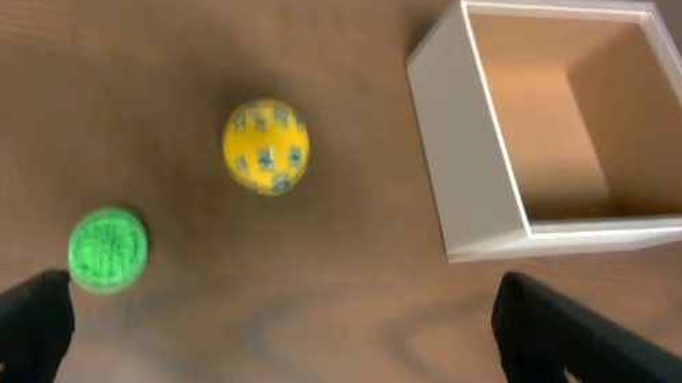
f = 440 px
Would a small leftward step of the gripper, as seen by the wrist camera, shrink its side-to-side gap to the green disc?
Yes.
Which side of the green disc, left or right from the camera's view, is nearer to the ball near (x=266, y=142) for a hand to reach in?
Right.
